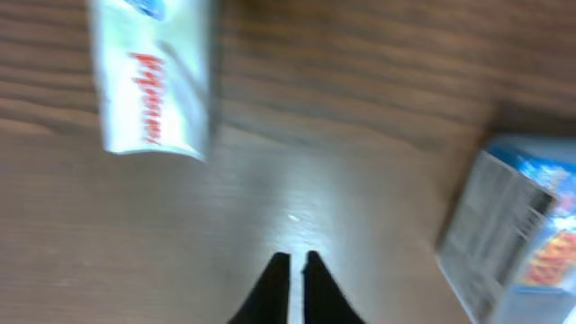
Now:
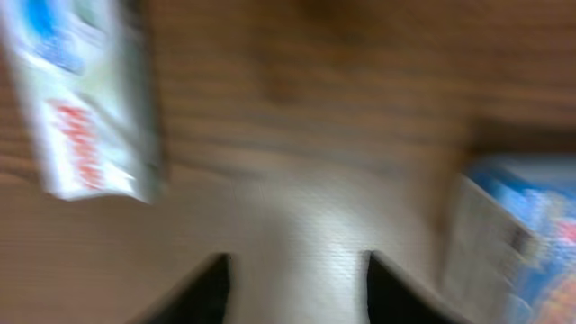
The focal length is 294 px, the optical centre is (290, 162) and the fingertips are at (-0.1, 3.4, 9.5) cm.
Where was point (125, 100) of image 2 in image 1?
[201, 51]
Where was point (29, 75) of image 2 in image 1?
[103, 15]
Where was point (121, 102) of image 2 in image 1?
[198, 52]
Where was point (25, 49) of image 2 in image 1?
out of view
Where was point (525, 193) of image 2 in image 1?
[535, 165]
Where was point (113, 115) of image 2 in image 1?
[189, 66]
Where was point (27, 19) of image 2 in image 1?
out of view
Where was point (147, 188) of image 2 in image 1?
[205, 144]
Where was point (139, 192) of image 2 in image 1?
[198, 147]
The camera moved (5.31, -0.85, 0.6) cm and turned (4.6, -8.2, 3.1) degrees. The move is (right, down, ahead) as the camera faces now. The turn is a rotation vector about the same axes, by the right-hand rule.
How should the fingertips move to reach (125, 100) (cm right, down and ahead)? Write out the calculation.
Match in image 1: (201, 51)
Lens distortion: small
With the camera's turn undone = (201, 51) rotated by (-4.6, 8.2, -3.1) degrees = (242, 84)
Parallax in x = 242 - 125 = 117 px
Pixels from centre = 242 - 290 = -48 px
Depth = (focal length * move right - pixels from centre * move ahead) / parallax = (294 * 5.31 - (-48) * 0.6) / 117 = (1561.14 - (-28.8)) / 117 = 1589.94 / 117 = 13.6 cm
Right of the camera = (x - centre x) * depth / focal length = (125 - 290) * 13.6 / 294 = -7.6 cm
Down from the camera = (y - centre y) * depth / focal length = (100 - 162) * 13.6 / 294 = -2.9 cm
From the fingertips = (right, down, depth) - fingertips = (-7.6, -2.9, 13.6) - (-0.1, 3.4, 9.5) = (-7.5, -6.3, 4.1) cm
Between the fingers? no
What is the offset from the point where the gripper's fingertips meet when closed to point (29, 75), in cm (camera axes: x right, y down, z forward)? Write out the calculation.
Match in image 1: (103, 15)
Lens distortion: small
With the camera's turn undone = (103, 15) rotated by (-4.6, 8.2, -3.1) degrees = (156, 61)
Parallax in x = 156 - 29 = 127 px
Pixels from centre = 156 - 290 = -134 px
Depth = (focal length * move right - pixels from centre * move ahead) / parallax = (294 * 5.31 - (-134) * 0.6) / 127 = (1561.14 - (-80.4)) / 127 = 1641.54 / 127 = 12.9 cm
Right of the camera: about -11.7 cm
Down from the camera: about -3.9 cm
From the fingertips = (right, down, depth) - fingertips = (-11.7, -3.9, 12.9) - (-0.1, 3.4, 9.5) = (-11.6, -7.3, 3.4) cm
Between the fingers? no
